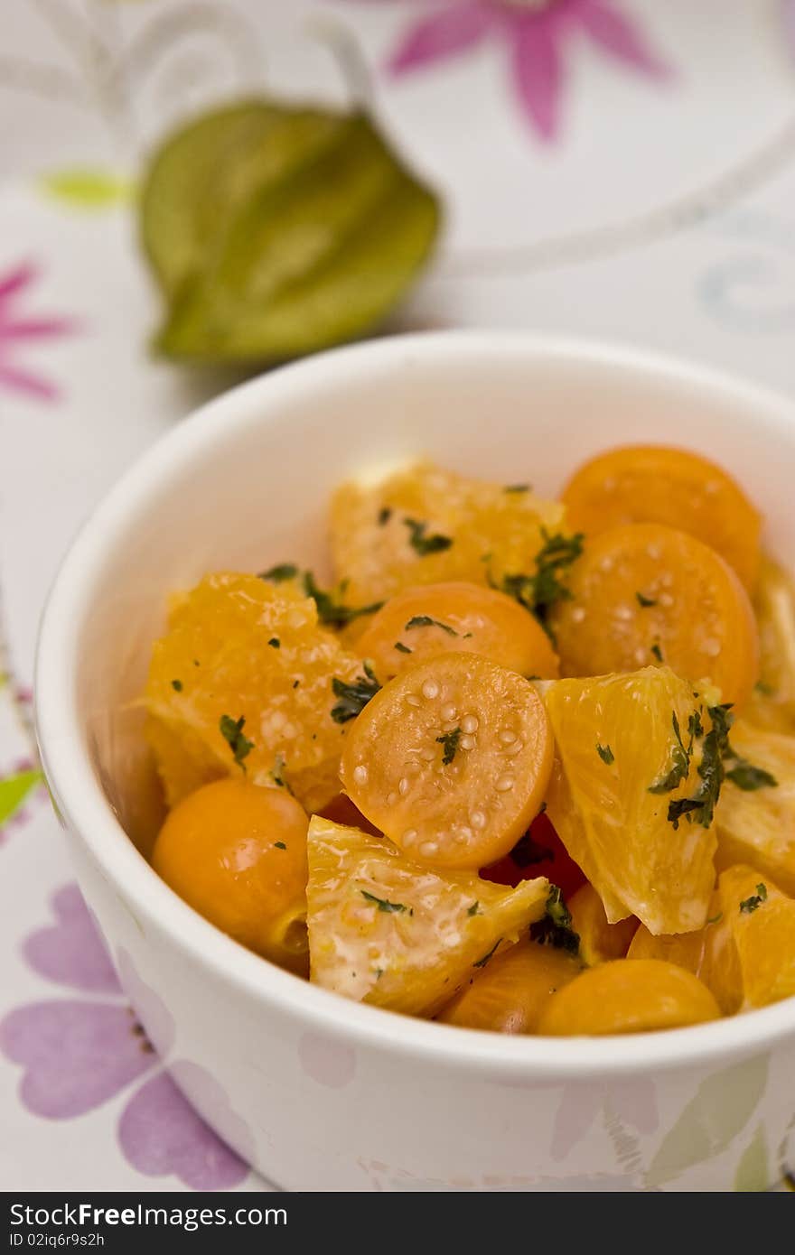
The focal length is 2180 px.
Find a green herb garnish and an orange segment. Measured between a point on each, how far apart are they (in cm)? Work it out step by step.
Green herb garnish: pixel (706, 773), depth ≈ 17.2 cm
Orange segment: pixel (633, 794), depth ≈ 16.8 cm
Difference in the image plane ≈ 0.6 cm
Depth difference = 17.2 − 16.8 = 0.4 cm
Total distance = √(difference in the image plane² + depth difference²) = √(0.6² + 0.4²) = 0.7 cm
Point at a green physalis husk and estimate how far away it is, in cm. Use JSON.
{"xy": [279, 231], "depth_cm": 27.1}
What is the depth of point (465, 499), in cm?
20.3
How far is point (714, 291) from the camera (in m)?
0.288
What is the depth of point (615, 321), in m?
0.284
